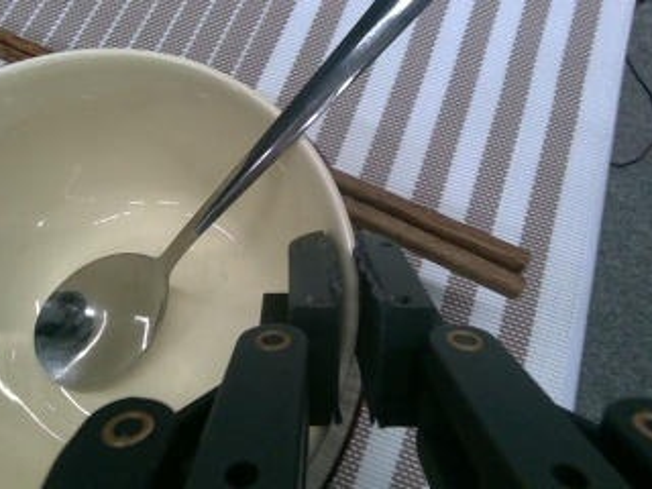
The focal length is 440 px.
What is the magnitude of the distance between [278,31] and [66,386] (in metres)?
0.171

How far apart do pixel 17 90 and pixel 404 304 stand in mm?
109

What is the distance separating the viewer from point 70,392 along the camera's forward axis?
144mm

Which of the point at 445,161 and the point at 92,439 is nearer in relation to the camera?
the point at 92,439

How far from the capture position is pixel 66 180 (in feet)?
0.479

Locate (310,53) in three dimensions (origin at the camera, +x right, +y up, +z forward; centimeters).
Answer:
(-0.7, 8.7, 20.0)

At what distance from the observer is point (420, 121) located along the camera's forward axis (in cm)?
19.3

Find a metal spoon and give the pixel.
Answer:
(176, 245)

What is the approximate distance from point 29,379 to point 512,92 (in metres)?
0.220

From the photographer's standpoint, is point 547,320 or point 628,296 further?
point 628,296

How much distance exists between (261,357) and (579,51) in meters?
0.216

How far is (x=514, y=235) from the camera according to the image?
0.180 metres

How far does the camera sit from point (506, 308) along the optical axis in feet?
0.559

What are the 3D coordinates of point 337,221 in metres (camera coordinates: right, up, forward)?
(0.002, 0.005, 0.104)

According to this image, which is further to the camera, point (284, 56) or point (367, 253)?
point (284, 56)

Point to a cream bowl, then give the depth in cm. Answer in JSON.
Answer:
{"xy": [1, 184], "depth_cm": 12.8}

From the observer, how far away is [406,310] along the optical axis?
77 mm

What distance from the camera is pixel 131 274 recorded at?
0.157 meters

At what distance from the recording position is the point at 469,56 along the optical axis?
0.671 feet
